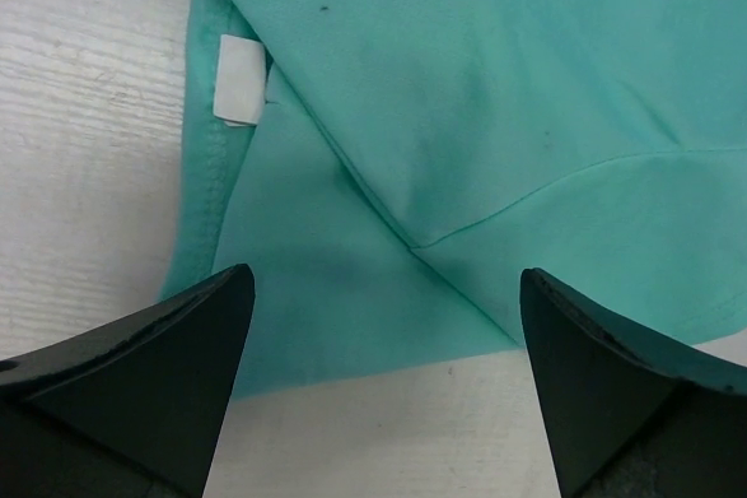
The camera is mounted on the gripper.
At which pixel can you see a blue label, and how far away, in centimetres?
The camera can't see the blue label from here.
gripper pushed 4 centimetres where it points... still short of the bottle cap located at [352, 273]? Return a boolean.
I can't find the bottle cap in this picture.
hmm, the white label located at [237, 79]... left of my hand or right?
Left
